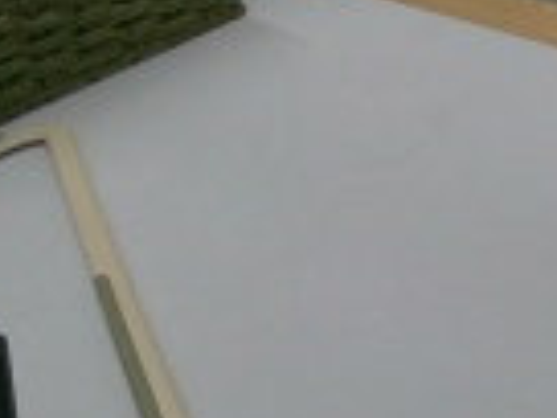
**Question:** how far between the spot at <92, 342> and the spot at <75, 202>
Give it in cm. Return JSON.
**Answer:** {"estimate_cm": 9.0}

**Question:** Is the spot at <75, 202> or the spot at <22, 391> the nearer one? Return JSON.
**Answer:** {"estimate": "spot at <22, 391>"}

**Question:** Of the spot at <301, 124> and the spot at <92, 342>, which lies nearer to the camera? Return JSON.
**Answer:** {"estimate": "spot at <92, 342>"}

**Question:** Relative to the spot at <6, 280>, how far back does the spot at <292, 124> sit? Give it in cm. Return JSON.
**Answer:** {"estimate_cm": 8.0}

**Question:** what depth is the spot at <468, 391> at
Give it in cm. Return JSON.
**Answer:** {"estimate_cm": 28.5}

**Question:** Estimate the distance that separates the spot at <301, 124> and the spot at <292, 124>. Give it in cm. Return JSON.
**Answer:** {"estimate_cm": 0.4}

